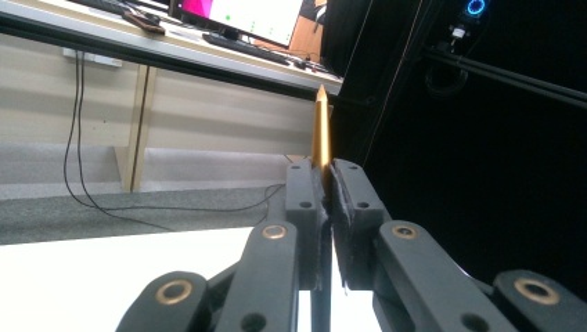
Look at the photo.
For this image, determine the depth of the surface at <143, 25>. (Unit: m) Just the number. 1.07
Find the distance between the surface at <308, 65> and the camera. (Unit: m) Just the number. 1.82
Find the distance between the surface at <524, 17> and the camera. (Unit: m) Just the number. 1.03
